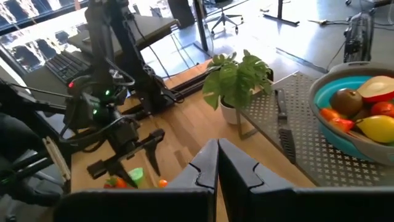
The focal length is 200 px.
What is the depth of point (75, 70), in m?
0.984
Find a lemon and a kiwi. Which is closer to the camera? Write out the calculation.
Lemon: at (376, 128), depth ≈ 31.6 cm
Kiwi: at (346, 101), depth ≈ 35.1 cm
Comparison: 31.6 < 35.1
Answer: lemon
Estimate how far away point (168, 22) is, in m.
1.083
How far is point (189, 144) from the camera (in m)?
0.621
